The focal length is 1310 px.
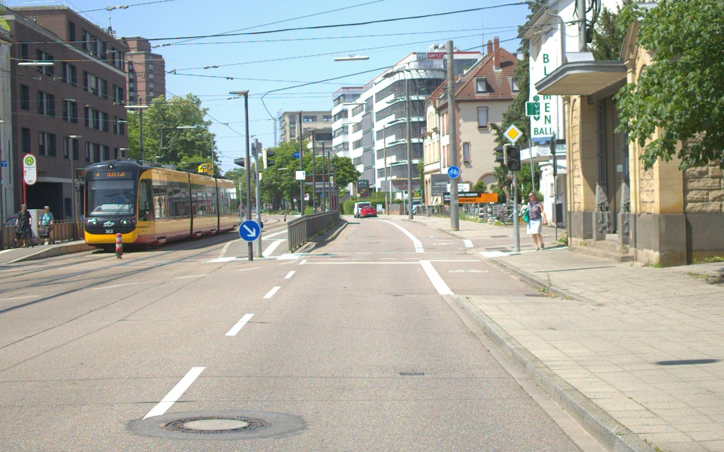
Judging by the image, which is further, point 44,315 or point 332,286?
point 332,286

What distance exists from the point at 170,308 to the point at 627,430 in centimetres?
1256

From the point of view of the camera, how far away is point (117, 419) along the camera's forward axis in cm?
954

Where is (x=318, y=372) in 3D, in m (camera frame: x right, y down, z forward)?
(-0.40, 1.34, 12.02)

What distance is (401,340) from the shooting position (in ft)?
49.3

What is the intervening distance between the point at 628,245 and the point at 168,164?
2846 cm

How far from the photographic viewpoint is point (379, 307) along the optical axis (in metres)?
19.8

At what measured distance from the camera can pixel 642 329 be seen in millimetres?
14989

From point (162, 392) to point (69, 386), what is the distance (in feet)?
3.71

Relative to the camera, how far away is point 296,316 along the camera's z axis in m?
18.0

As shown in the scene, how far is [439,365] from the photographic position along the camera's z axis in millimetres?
12620

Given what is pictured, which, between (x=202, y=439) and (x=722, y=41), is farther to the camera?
(x=722, y=41)

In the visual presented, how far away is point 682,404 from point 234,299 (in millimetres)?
12835

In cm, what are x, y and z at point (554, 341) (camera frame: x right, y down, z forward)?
(206, 123, 1404)

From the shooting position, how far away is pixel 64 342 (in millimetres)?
15347

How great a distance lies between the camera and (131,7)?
87.0ft

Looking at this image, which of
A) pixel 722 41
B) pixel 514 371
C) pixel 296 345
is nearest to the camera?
pixel 514 371

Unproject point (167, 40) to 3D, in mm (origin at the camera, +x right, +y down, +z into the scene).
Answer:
(-5928, -5623, 39865)

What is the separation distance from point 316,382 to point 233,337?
4068mm

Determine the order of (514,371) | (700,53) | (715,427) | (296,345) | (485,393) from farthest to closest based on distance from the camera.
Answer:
(700,53) > (296,345) > (514,371) > (485,393) > (715,427)

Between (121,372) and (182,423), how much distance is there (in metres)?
3.15

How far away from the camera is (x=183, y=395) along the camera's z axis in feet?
35.1

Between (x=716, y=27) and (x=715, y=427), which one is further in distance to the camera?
(x=716, y=27)
